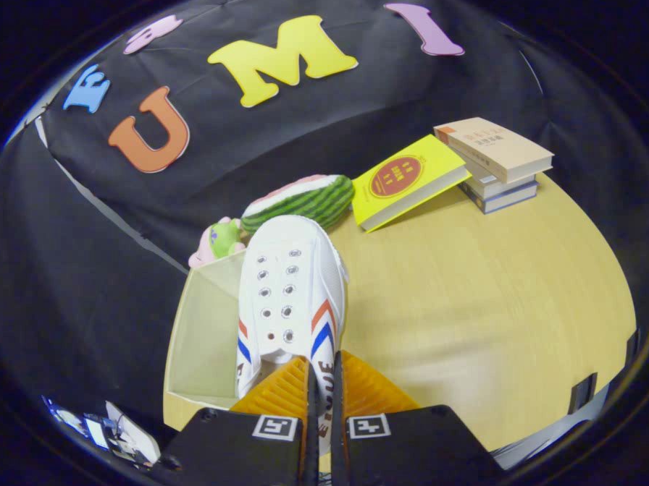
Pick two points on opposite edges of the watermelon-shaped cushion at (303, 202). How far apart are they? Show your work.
Actual size ≈ 24.4 cm
Edge pixels: (248, 207), (351, 199)
Apparent size = sqrt((351 - 248)^2 + (207 - 199)^2) = 103 px
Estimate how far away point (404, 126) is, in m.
0.579
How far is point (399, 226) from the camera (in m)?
0.502
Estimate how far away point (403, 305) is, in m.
0.372
